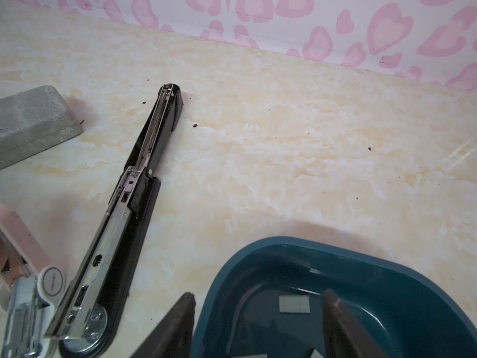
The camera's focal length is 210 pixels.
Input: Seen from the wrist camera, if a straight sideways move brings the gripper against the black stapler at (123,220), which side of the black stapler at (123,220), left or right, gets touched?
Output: right
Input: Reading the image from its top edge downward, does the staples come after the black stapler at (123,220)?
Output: yes
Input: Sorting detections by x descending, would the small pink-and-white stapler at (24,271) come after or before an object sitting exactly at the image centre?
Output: after
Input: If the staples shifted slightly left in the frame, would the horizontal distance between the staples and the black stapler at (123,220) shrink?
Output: yes
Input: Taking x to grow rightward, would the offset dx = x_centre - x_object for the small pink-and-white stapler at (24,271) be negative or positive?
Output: positive
